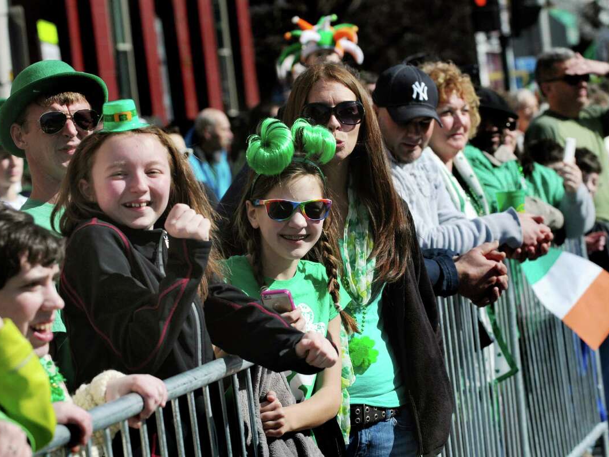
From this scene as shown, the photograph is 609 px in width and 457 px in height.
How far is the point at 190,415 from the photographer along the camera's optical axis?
4830mm

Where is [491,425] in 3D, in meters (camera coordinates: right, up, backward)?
(0.86, -0.90, -8.40)

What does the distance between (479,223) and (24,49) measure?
3.39 m

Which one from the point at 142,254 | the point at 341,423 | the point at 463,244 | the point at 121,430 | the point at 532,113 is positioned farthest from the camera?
the point at 532,113

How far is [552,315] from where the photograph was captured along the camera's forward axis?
1040cm

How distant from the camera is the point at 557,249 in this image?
10368mm

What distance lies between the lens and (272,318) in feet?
17.6

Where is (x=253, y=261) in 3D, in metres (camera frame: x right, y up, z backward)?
(-0.18, -0.11, -6.30)

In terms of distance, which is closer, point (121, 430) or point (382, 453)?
point (121, 430)

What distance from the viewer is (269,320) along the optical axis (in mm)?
5330

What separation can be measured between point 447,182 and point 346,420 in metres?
2.38

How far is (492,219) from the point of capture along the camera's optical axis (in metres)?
8.62

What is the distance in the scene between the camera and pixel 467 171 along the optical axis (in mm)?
9335

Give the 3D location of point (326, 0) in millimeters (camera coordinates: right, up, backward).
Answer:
(620, 6479, -52092)

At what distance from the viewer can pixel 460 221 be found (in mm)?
8209

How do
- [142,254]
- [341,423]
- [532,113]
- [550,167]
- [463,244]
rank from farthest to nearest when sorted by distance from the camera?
[532,113] → [550,167] → [463,244] → [341,423] → [142,254]

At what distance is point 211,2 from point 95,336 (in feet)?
109

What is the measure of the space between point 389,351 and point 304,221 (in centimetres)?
100

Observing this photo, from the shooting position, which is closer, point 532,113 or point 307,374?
point 307,374

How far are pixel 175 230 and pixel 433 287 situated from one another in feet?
9.25

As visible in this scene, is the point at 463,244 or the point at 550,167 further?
the point at 550,167

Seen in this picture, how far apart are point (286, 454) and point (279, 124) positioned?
3.80 ft

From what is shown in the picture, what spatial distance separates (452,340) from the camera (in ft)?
26.4
